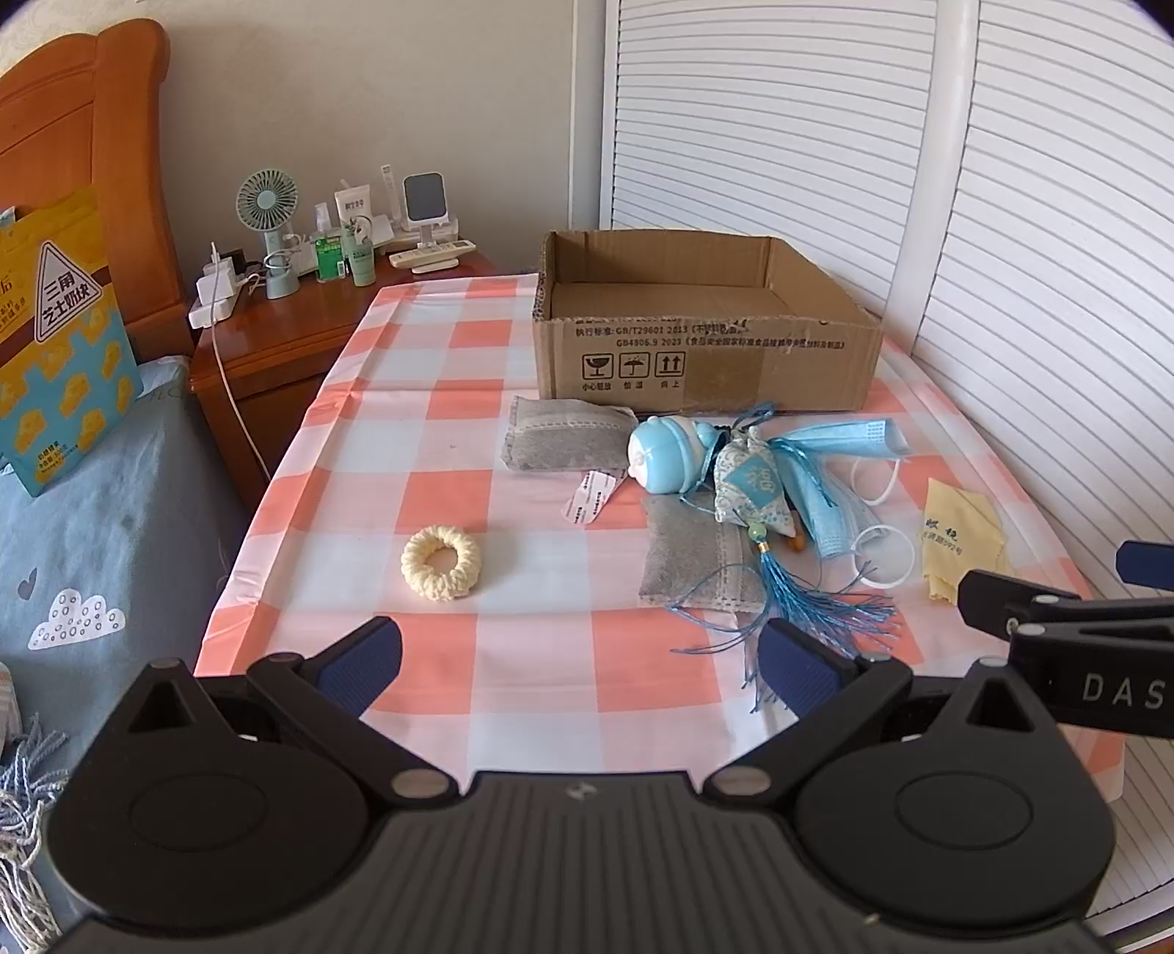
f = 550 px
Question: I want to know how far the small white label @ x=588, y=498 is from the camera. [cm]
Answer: 33 centimeters.

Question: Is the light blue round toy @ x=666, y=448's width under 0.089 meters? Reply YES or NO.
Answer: YES.

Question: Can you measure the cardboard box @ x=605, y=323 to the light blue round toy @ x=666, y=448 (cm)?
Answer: 9 centimeters.

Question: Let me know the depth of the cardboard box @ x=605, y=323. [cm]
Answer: 33 centimeters.

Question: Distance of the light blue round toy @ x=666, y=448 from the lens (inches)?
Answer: 12 inches.

